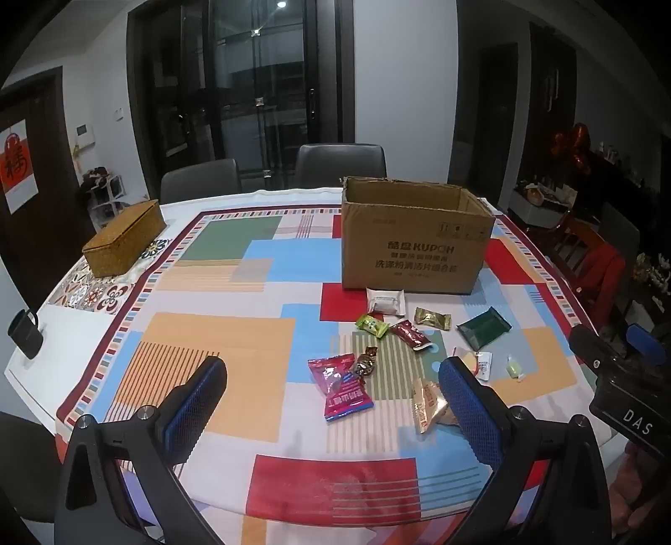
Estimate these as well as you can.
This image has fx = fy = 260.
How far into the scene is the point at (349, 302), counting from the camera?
I'd say 0.412 m.

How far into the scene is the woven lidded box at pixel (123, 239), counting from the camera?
I'd say 0.479 m.

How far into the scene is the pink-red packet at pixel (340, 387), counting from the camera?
I'd say 0.274 m.

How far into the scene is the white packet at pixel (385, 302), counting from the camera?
I'd say 0.377 m.

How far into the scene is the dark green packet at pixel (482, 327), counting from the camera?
I'd say 0.346 m.

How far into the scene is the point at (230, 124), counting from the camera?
I'd say 1.359 m.

